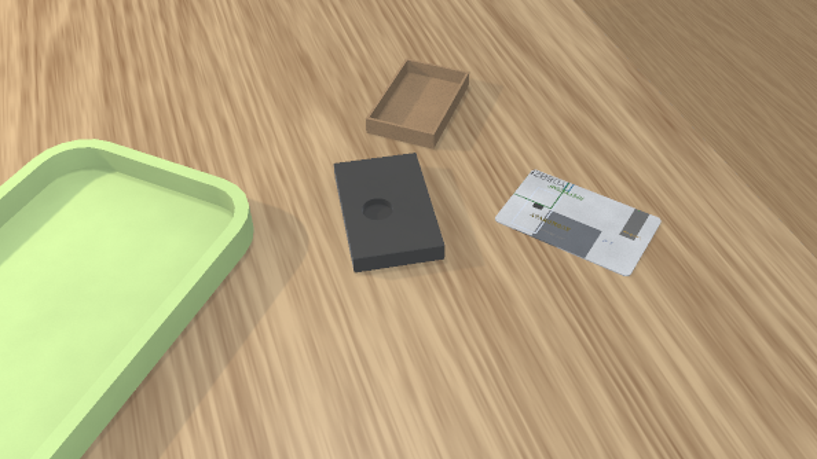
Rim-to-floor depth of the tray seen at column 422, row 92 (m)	0.010 m
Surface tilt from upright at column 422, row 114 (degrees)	90 degrees
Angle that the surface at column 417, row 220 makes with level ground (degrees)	0 degrees
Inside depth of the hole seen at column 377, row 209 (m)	0.005 m
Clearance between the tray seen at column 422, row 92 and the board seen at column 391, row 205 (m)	0.020 m
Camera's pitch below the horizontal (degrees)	46 degrees
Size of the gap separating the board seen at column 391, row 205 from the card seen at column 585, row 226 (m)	0.037 m
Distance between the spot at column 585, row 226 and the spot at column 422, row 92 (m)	0.161 m
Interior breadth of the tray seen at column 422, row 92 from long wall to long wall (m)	0.044 m
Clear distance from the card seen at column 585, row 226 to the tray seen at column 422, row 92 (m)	0.064 m
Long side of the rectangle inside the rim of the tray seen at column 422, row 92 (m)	0.070 m
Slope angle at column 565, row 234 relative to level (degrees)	0 degrees
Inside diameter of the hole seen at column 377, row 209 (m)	0.018 m
